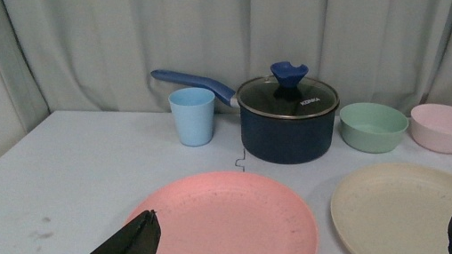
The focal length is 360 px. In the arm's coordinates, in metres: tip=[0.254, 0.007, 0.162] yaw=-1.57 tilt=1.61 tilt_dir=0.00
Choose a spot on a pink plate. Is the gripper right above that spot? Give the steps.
Pink plate: pixel (238, 250)
Going straight down, the gripper lands: below the picture
Offset right in the picture ≈ -0.029 m
Offset up in the picture ≈ 0.229 m
Picture right, in the arm's axes = (cos(yaw), sin(yaw)) = (cos(-1.57), sin(-1.57)) = (0.001, -1.000)
Picture up, in the arm's axes = (-sin(yaw), cos(yaw)) = (1.000, 0.001)
Move = offset right * picture right + offset up * picture up = -0.029 * (0.001, -1.000) + 0.229 * (1.000, 0.001) = (0.229, 0.029) m
New position = tip + move = (0.254, 0.007) + (0.229, 0.029) = (0.483, 0.036) m
Distance to move = sqrt(0.229^2 + 0.029^2) = 0.231 m
Lined up (within 0.02 m)? 0.231 >= 0.02, so no
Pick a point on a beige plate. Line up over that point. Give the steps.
Beige plate: pixel (393, 210)
Going straight down, the gripper lands: below the picture
Offset right in the picture ≈ 0.175 m
Offset up in the picture ≈ 0.295 m
Picture right, in the arm's axes = (cos(yaw), sin(yaw)) = (cos(-1.57), sin(-1.57)) = (0.001, -1.000)
Picture up, in the arm's axes = (-sin(yaw), cos(yaw)) = (1.000, 0.001)
Move = offset right * picture right + offset up * picture up = 0.175 * (0.001, -1.000) + 0.295 * (1.000, 0.001) = (0.295, -0.175) m
New position = tip + move = (0.254, 0.007) + (0.295, -0.175) = (0.549, -0.168) m
Distance to move = sqrt(0.295^2 + (-0.175)^2) = 0.343 m
Already lined up (within 0.02 m)? 0.343 >= 0.02, so no
